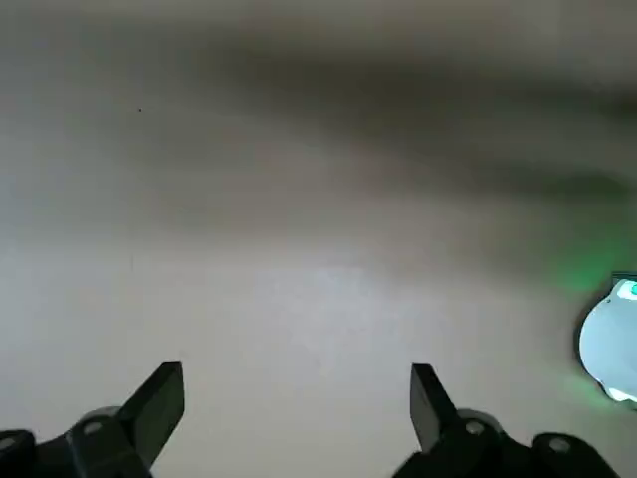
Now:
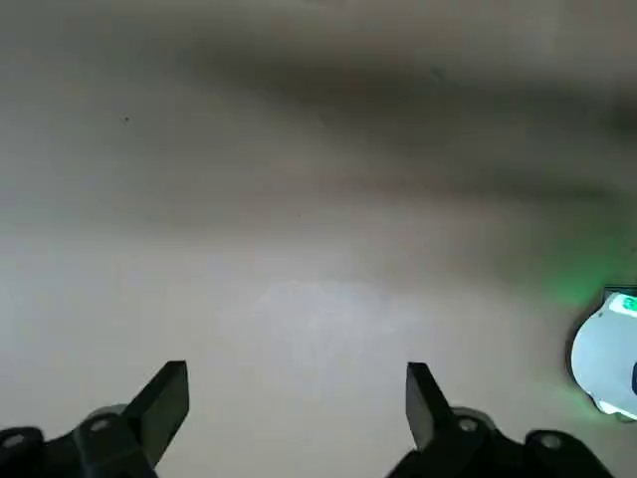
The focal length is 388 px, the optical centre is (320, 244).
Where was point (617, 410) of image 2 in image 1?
[628, 397]
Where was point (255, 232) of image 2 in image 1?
[256, 230]
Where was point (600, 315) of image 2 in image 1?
[608, 301]
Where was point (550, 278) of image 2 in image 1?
[553, 268]
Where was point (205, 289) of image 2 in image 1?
[209, 287]
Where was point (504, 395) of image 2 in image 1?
[511, 388]
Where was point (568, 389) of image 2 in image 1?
[577, 378]
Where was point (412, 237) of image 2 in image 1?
[412, 231]
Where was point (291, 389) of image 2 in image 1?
[296, 386]
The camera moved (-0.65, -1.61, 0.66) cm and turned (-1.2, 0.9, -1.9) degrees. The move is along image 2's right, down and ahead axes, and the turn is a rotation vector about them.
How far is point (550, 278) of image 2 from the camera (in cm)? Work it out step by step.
In image 1: (553, 268)
Lens distortion: small
Corrected for the turn = (553, 268) rotated by (1.2, -0.9, 1.9) degrees = (544, 267)
Disparity in y = 267 - 278 = -11 px
Pixels from centre = 267 - 244 = 23 px
Depth = (focal length * move down - pixels from centre * move ahead) / disparity = (388 * (-1.61) - 23 * 0.66) / (-11) = (-624.68 - 15.18) / (-11) = -639.86 / (-11) = 58.2 cm
